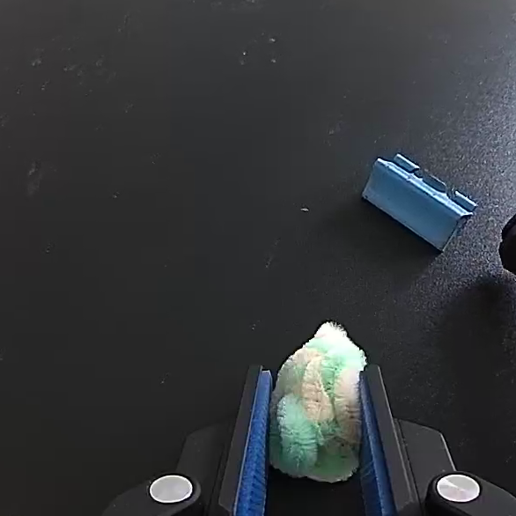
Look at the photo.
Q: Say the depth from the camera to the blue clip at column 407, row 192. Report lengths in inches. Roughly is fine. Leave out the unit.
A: 6
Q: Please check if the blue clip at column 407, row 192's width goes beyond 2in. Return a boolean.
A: False
